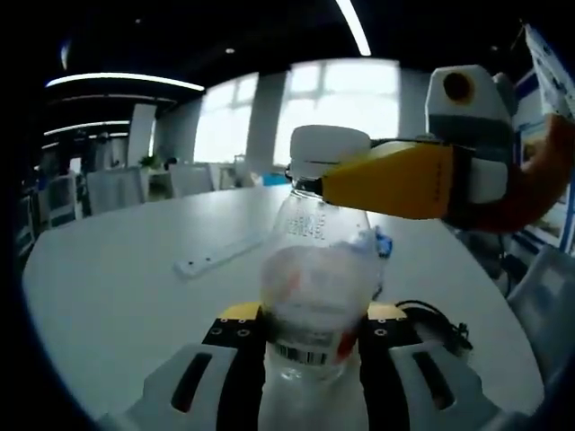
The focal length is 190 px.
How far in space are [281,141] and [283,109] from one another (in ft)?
1.79

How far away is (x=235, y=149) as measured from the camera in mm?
3119

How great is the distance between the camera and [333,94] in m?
2.23

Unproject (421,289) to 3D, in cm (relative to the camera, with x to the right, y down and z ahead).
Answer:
(21.0, 12.3, 28.5)

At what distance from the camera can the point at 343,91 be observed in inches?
85.29

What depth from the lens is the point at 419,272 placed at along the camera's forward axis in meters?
0.35

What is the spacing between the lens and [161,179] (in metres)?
3.27

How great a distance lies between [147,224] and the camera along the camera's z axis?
1.313 feet

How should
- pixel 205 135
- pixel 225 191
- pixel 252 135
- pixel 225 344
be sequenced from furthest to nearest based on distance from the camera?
pixel 205 135, pixel 252 135, pixel 225 191, pixel 225 344

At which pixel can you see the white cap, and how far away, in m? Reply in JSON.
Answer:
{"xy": [330, 148], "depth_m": 0.061}

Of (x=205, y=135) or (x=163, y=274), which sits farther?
(x=205, y=135)

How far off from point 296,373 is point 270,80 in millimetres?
3561

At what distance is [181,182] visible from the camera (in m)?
1.16

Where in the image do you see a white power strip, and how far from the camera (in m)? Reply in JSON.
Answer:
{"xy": [220, 256], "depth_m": 0.325}

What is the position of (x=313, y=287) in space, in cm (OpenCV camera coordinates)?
(0.3, 2.6, 7.3)

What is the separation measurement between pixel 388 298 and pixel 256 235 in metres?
0.32

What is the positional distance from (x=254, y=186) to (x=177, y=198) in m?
0.97

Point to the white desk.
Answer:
[117,287]

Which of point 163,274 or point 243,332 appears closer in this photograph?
point 243,332

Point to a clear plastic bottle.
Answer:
(314,278)

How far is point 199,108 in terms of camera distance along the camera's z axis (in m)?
3.33
